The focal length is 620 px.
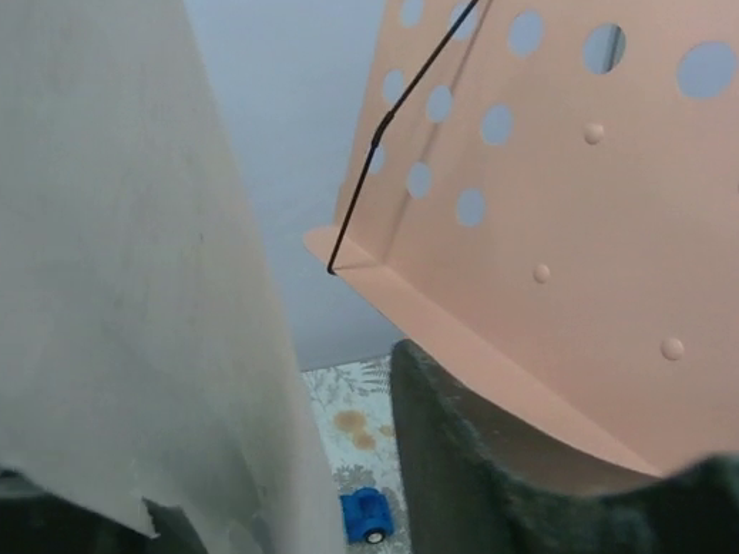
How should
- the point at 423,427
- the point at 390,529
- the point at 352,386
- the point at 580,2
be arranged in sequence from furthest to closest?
the point at 352,386 → the point at 390,529 → the point at 580,2 → the point at 423,427

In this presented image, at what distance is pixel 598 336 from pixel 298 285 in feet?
2.27

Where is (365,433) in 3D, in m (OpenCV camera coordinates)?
(-0.008, 0.217, 0.857)

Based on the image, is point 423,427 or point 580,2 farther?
point 580,2

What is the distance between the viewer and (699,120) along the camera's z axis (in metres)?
0.23

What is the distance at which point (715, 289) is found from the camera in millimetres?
229

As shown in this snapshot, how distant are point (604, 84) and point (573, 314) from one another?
96 millimetres

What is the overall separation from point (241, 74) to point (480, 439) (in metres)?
0.72

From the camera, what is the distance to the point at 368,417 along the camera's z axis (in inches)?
34.69

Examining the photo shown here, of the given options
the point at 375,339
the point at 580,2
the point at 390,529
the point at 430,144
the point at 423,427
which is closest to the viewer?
the point at 423,427

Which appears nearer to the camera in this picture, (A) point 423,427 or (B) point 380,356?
(A) point 423,427

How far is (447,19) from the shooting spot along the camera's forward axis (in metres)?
0.33

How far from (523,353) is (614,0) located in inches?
6.14

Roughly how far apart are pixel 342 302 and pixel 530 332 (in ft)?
2.26

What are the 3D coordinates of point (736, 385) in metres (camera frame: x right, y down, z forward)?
(0.127, 0.038, 0.224)

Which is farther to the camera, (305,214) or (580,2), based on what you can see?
(305,214)

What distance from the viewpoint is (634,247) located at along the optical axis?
0.826 ft

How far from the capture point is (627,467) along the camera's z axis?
0.815 ft

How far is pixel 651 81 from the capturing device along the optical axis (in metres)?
0.24

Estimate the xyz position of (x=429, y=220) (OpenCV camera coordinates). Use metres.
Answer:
(0.032, -0.032, 0.346)

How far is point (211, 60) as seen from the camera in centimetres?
71.1

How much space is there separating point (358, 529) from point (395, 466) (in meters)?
0.13

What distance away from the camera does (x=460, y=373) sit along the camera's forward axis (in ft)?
0.96
